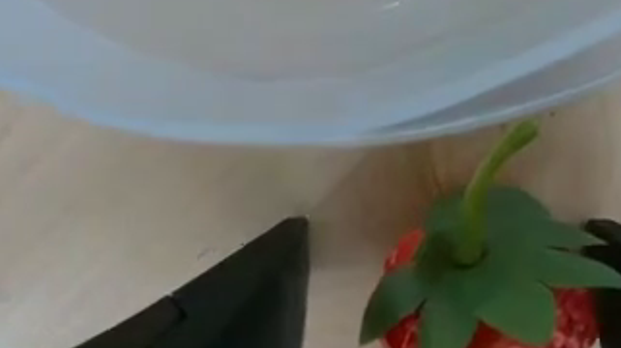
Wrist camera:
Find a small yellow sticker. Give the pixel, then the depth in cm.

No small yellow sticker in view, so I can't say.

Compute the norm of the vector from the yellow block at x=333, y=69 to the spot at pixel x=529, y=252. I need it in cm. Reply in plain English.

I can't answer that: there isn't a yellow block in the photo.

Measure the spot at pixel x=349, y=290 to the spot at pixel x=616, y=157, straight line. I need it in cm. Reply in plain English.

5.2cm

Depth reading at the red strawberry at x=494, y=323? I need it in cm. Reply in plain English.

Looks like 8.4cm.

